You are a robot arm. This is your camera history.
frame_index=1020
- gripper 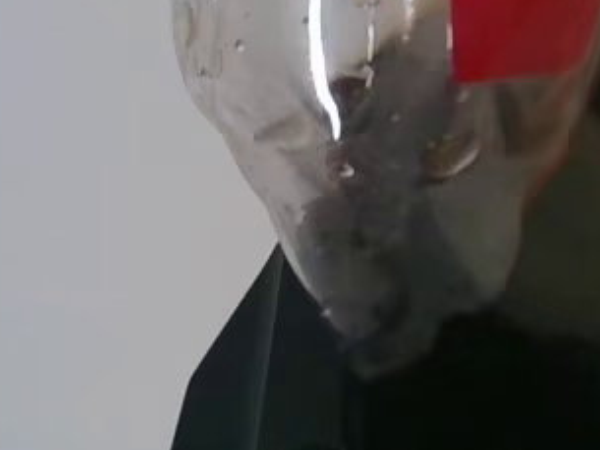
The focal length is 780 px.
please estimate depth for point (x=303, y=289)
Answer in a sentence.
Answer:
The distance between the lens and point (x=303, y=289) is 7.3 cm.
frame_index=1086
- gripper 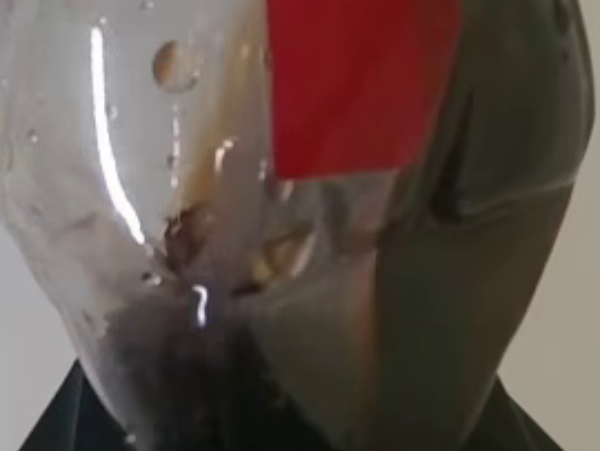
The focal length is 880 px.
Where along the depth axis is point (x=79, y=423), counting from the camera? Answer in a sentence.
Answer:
Point (x=79, y=423) lies at roughly 6.8 cm from the camera.
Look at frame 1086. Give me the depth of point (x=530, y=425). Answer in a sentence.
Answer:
In camera coordinates, point (x=530, y=425) has a depth of 7.5 cm.
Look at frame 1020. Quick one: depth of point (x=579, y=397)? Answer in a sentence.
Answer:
The distance from the camera to point (x=579, y=397) comes out to 6.5 cm.
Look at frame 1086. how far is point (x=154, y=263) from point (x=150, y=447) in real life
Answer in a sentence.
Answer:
The direct distance between point (x=150, y=447) and point (x=154, y=263) works out to 1.4 cm.
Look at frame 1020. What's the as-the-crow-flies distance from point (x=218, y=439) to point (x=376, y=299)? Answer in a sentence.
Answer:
In the real scene, point (x=218, y=439) and point (x=376, y=299) are separated by 1.6 cm, point to point.
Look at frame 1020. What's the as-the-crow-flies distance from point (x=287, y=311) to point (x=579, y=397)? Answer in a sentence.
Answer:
Between point (x=287, y=311) and point (x=579, y=397), the distance is 2.6 cm.
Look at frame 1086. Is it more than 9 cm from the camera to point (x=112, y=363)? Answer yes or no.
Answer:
No
